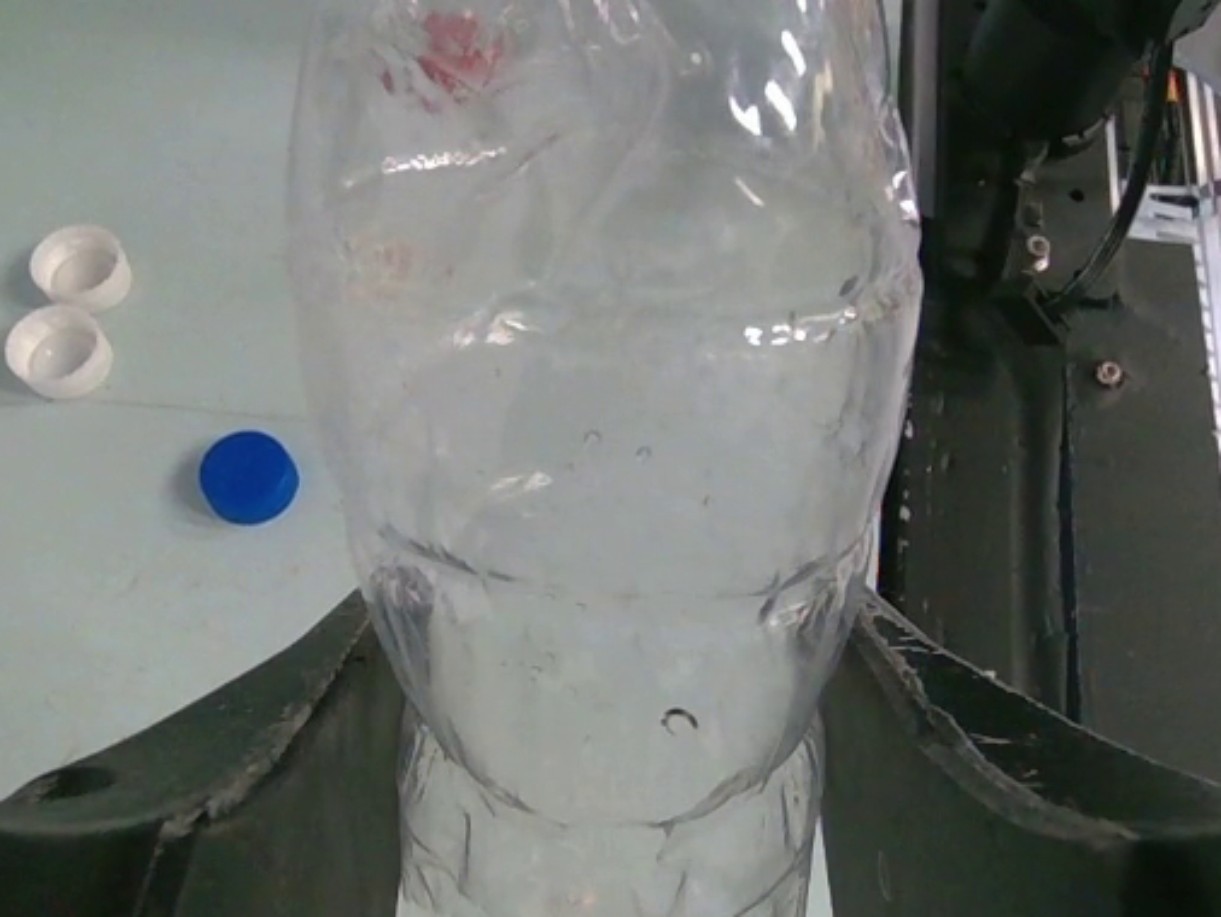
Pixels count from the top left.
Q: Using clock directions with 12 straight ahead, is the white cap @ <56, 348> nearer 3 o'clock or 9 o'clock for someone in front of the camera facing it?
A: 3 o'clock
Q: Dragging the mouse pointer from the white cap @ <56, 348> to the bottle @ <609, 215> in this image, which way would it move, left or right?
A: Right
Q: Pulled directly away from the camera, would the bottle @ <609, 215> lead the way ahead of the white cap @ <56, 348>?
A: No
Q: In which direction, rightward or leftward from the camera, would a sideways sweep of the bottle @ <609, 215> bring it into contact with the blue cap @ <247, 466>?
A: Leftward
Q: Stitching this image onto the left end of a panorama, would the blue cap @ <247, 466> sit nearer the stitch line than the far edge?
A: No
